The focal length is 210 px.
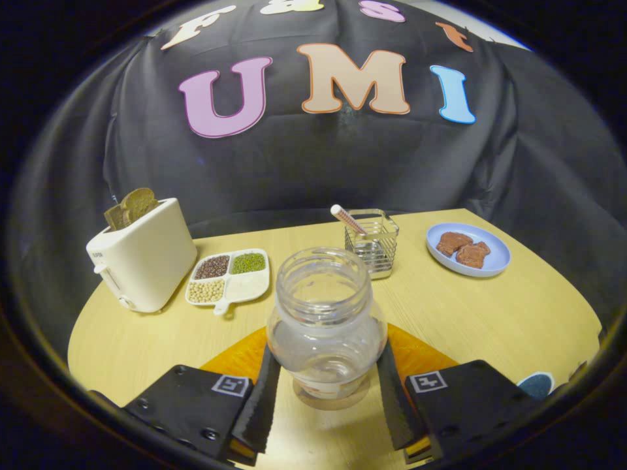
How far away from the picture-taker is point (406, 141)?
0.565m

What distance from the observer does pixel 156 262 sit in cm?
27.5

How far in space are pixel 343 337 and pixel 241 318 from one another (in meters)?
0.228

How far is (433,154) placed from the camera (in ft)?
1.937

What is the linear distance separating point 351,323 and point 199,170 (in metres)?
0.633

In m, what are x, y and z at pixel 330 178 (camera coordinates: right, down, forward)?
(0.046, -0.189, 0.603)

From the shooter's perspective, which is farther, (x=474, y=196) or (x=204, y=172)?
(x=474, y=196)

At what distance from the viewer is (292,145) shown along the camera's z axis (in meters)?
0.544

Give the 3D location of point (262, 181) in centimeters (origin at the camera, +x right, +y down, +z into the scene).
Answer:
(-14.8, -17.7, 58.6)

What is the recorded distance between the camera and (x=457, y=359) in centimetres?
17.2

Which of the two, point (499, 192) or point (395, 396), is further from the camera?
point (499, 192)

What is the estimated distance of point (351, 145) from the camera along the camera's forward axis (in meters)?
0.561

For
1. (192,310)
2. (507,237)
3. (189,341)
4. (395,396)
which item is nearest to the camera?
(395,396)

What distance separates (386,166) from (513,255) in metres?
0.464

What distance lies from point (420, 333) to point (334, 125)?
0.589 m

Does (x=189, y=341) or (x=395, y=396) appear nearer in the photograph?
(x=395, y=396)

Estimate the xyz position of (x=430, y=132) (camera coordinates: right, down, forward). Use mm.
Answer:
(375, -398, 553)

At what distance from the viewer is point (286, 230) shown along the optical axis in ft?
1.594

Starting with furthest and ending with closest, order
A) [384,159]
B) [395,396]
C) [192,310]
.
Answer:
[384,159] → [192,310] → [395,396]

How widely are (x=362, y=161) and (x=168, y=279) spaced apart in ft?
1.931

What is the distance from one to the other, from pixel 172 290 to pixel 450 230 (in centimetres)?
59.4

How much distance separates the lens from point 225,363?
0.282 ft

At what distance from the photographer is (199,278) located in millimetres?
331
